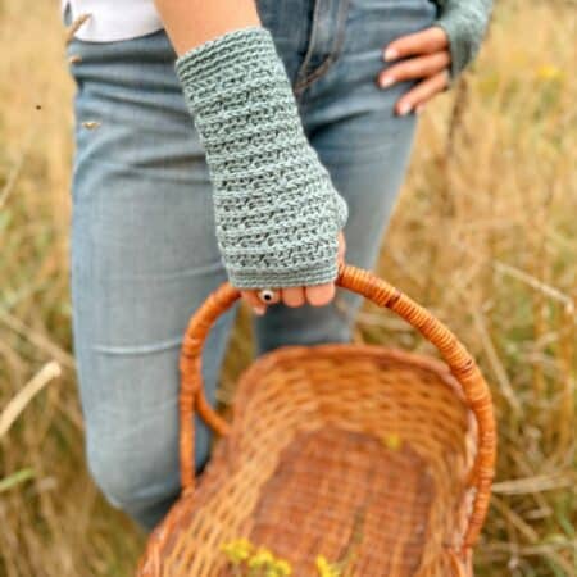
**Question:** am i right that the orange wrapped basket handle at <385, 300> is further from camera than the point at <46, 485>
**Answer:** Nope.

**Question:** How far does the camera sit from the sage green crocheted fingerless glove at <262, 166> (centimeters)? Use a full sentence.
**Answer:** The depth of the sage green crocheted fingerless glove at <262, 166> is 77.5cm.

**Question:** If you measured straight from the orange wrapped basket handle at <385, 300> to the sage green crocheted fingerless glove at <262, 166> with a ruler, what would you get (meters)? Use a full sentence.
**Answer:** The 3D distance between the orange wrapped basket handle at <385, 300> and the sage green crocheted fingerless glove at <262, 166> comes to 0.157m.

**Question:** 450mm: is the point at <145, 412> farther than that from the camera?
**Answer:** Yep.

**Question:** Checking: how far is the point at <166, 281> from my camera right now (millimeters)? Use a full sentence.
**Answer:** Along the camera's viewing axis, the point at <166, 281> is 927mm out.

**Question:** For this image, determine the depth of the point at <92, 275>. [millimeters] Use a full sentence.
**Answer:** The point at <92, 275> has a depth from the camera of 917mm.

